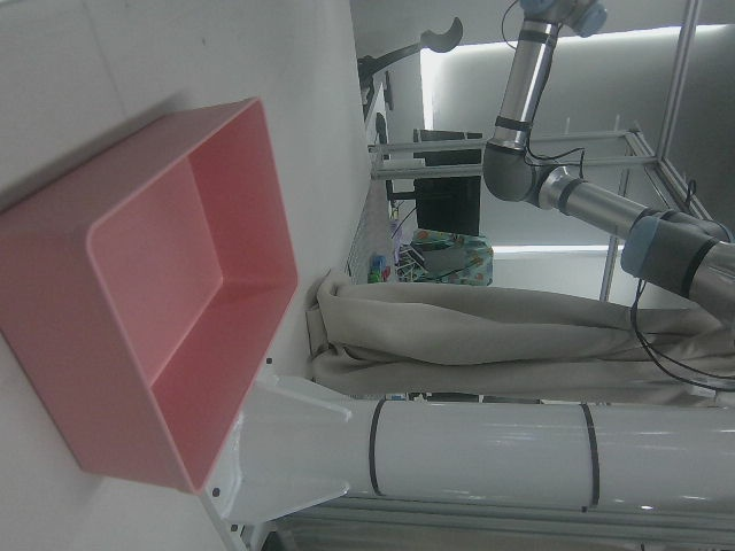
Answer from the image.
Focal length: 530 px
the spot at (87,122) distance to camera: 0.446 m
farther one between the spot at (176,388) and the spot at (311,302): the spot at (311,302)
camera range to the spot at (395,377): 1.041 m
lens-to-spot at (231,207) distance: 0.628 m
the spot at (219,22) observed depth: 0.692 m
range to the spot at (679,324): 1.025 m
